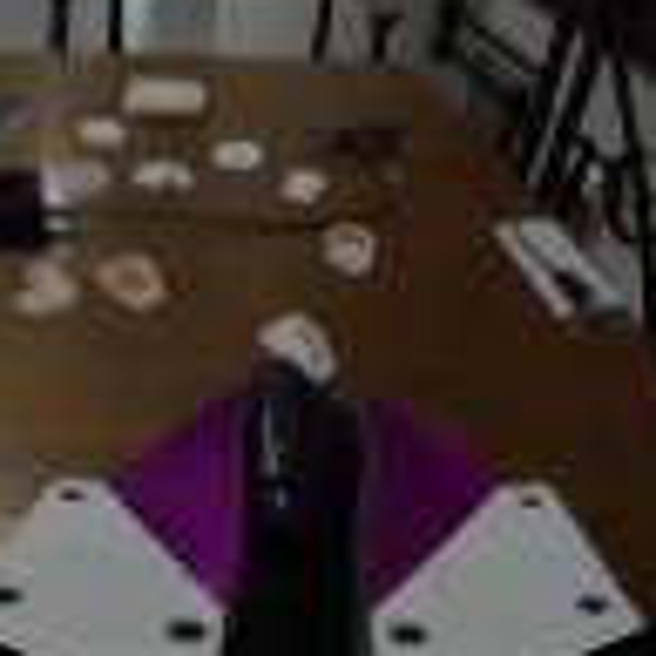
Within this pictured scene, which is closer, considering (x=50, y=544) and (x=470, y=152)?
(x=50, y=544)

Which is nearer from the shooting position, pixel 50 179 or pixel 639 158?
pixel 50 179

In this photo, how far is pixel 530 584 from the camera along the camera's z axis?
0.278 ft

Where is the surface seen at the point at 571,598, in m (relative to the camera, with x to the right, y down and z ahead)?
(0.038, 0.045, 0.081)

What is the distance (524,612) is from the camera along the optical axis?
0.260ft

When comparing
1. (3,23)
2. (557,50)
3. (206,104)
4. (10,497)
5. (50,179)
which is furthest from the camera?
(3,23)

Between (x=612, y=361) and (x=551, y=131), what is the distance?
88.5cm

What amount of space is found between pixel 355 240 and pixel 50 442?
233mm

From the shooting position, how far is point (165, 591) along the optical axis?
0.270ft

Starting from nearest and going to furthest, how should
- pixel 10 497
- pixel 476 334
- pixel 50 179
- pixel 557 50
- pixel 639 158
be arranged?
pixel 10 497 < pixel 476 334 < pixel 50 179 < pixel 639 158 < pixel 557 50

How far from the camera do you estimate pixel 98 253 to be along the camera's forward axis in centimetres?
33.4

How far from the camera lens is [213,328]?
0.31 m

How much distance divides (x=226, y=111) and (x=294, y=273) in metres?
0.22

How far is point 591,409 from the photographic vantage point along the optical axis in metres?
0.31

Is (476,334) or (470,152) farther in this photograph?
(470,152)

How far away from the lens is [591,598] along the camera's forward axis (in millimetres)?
81

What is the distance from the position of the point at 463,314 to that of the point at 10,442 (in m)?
0.26

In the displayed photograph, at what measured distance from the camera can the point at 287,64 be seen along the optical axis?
599 mm

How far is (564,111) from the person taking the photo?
3.312 ft

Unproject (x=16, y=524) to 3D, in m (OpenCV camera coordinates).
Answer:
(-0.123, 0.089, 0.210)

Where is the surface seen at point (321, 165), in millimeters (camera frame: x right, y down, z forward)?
(-5, -126, 450)

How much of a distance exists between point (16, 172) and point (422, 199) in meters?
0.29

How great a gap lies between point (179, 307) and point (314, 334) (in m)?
0.07
